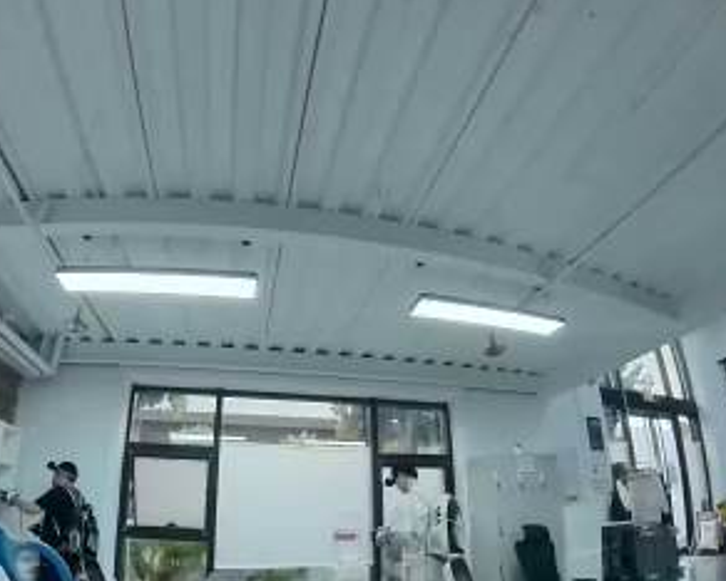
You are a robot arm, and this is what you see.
**Which of these two is further from the camera: the spot at 590,180, the spot at 456,443?**
The spot at 456,443.

**Work out whether the spot at 267,453 or the spot at 600,177 is the more distant one.**
The spot at 267,453.

**Distance of the spot at 262,328 from the lens? A rough figure will do.**
Roughly 3.2 meters.

**What's the straight distance from the spot at 262,328 over to the spot at 137,353? A rough figure will do.**
Roughly 1.3 meters.

**What distance separates the spot at 48,264 from the camera? A rough figure will do.**
Roughly 2.1 meters.

